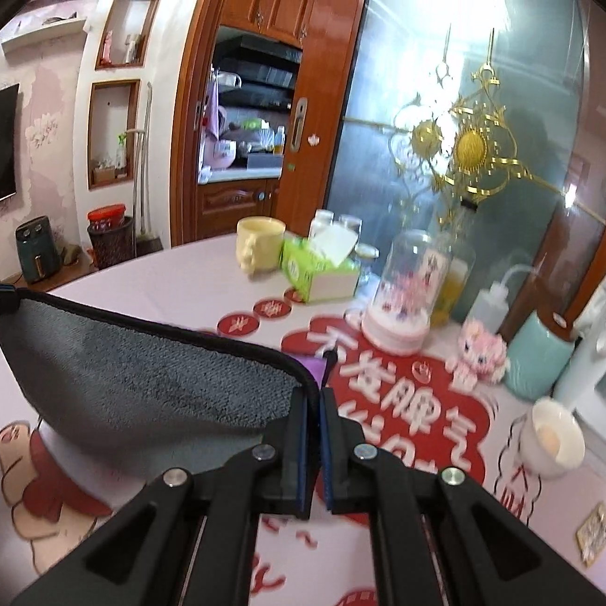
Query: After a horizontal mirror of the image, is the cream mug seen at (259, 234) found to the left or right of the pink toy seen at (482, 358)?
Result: Right.
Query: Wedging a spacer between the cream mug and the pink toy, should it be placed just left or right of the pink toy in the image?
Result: Left.
